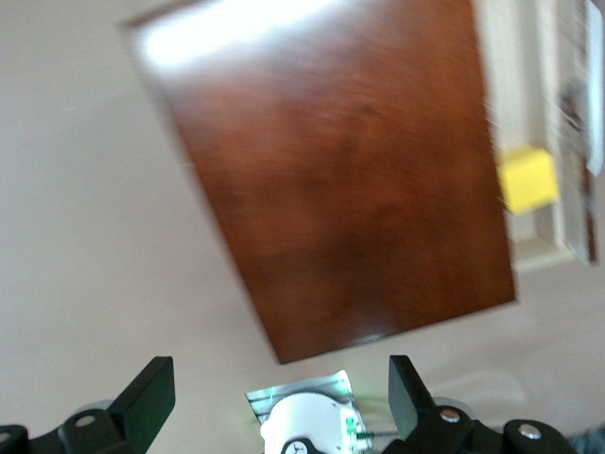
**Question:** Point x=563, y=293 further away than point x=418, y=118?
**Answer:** Yes

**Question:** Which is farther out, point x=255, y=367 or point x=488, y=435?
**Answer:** point x=255, y=367

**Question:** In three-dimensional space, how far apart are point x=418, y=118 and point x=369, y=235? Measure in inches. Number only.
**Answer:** 4

